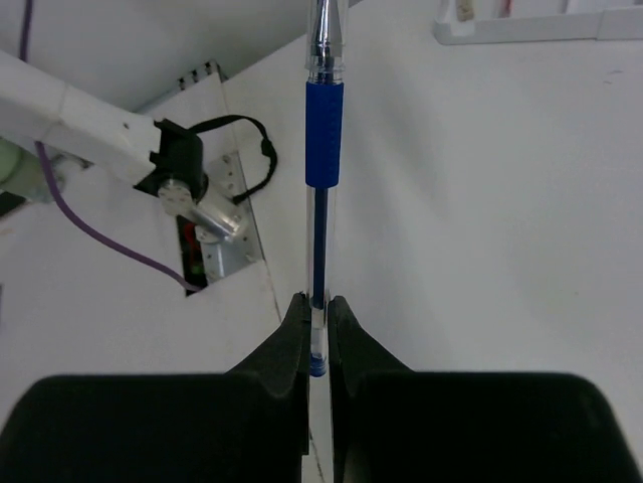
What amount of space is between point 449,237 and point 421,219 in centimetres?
4.1

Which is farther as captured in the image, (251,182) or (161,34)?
(161,34)

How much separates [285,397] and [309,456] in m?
0.408

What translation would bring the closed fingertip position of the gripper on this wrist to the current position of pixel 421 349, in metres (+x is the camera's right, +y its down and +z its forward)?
(0.102, 0.088, 0.272)

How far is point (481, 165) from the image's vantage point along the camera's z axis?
472mm

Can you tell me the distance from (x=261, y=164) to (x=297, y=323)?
513 mm

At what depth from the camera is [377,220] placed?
1.626ft

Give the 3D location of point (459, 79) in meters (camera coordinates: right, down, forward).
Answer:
(0.176, -0.223, 0.527)

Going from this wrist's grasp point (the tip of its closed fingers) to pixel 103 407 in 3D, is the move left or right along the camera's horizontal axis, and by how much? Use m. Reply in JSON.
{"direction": "left", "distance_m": 0.016}

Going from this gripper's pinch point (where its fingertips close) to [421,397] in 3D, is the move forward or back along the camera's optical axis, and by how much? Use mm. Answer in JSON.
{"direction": "back", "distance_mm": 112}

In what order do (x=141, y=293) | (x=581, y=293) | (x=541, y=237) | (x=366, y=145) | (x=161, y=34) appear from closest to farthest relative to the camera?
(x=581, y=293) → (x=541, y=237) → (x=366, y=145) → (x=141, y=293) → (x=161, y=34)

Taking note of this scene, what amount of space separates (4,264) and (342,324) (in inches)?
34.61

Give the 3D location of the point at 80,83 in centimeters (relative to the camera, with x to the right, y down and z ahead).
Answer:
(-45.8, -30.2, 72.3)

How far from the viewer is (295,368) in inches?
3.37

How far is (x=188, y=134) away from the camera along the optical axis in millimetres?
466

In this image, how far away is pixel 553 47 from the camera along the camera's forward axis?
0.494 m

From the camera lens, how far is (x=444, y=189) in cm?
47.8

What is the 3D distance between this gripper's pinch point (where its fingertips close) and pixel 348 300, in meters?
0.325

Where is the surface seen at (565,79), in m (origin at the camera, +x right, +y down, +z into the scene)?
(0.286, -0.201, 0.472)

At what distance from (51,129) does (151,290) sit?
27.8 cm

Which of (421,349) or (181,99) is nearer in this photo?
(421,349)

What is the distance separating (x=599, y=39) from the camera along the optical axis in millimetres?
474

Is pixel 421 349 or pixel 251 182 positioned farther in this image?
pixel 251 182

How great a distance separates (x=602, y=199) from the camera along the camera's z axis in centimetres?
40.9

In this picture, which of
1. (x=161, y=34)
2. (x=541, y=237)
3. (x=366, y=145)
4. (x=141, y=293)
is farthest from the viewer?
(x=161, y=34)

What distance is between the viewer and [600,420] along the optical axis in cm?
3.2

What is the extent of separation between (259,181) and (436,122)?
262 mm
